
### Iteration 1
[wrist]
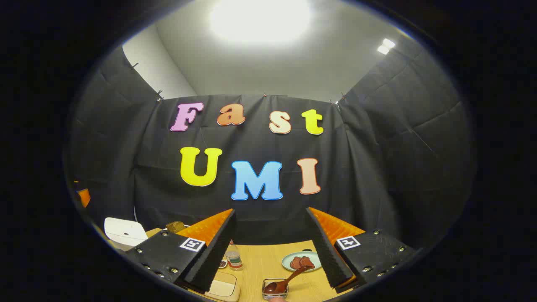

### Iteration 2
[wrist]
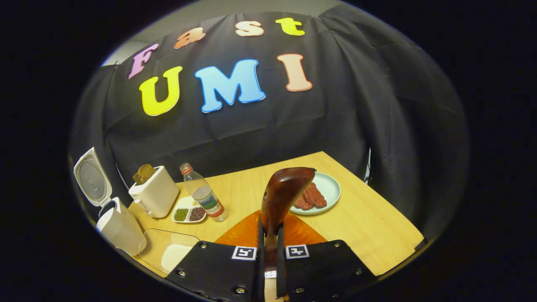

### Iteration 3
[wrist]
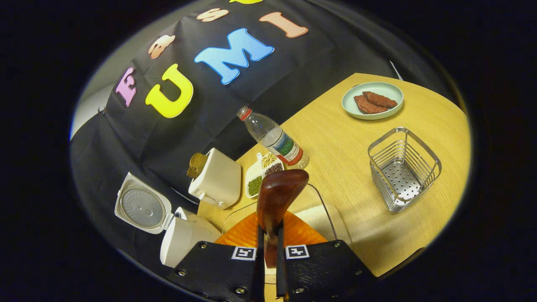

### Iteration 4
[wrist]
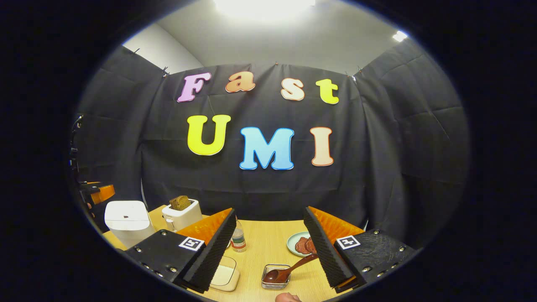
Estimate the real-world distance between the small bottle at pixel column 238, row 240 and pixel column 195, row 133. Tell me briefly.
About 81.8 cm apart.
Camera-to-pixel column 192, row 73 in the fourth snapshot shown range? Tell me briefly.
Somewhere near 91.8 cm.
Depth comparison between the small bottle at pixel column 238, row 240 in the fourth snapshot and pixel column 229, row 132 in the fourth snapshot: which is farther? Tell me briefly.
Farther: pixel column 229, row 132 in the fourth snapshot
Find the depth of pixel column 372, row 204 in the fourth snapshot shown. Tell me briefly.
Approximately 62.3 cm.
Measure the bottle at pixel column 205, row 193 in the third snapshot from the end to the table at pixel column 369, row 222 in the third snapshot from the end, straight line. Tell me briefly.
My estimate is 45.3 cm.
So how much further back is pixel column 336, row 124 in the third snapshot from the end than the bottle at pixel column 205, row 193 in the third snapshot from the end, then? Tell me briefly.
Pixel column 336, row 124 in the third snapshot from the end is 43.3 cm farther back.
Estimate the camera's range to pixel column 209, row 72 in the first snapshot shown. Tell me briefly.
Pixel column 209, row 72 in the first snapshot shown sits about 203.6 cm away.
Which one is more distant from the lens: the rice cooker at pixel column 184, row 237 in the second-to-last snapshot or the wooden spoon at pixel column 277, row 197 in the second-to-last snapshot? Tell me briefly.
The rice cooker is the farther one.
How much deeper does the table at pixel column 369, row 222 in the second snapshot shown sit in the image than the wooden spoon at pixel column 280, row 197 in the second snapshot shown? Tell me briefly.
Depth difference is 15.5 cm.
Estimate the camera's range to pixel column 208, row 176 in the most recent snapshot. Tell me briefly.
Close to 86.0 cm.
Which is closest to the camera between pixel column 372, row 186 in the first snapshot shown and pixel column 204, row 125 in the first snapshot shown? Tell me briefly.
Pixel column 372, row 186 in the first snapshot shown, it seems.
